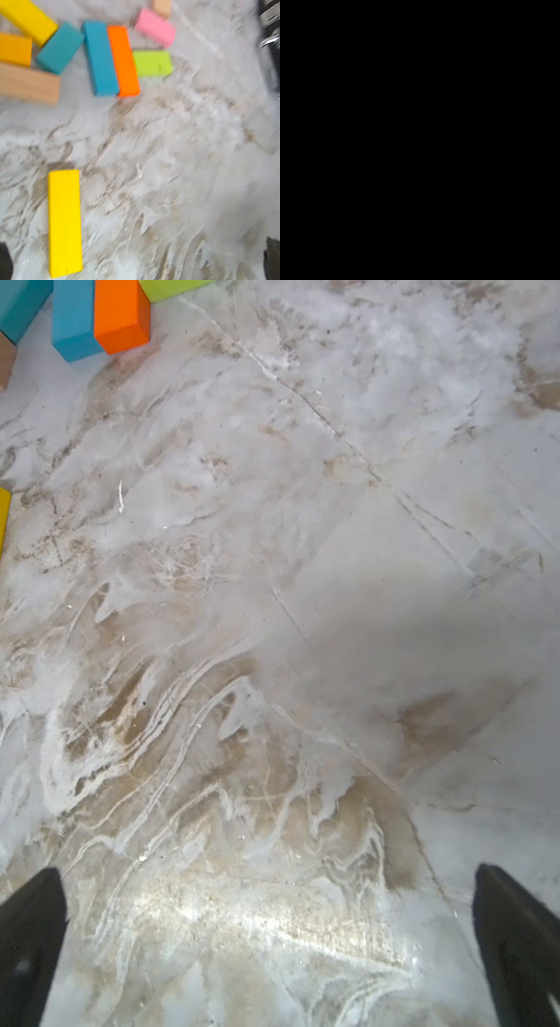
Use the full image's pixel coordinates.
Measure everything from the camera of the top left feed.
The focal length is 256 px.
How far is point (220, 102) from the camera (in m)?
0.431
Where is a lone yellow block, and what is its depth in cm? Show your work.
Position in the image: (65, 223)
Endpoints: (48, 224), (81, 223)
Size in the image = √((81 - 48)² + (224 - 223)²) = 33 px
Actual size ≈ 3.1 cm
Distance from the camera = focal length × actual size / size in the image = 256 × 3.1 / 33 = 24.0 cm
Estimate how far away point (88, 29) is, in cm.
33.4
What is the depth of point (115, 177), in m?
0.310
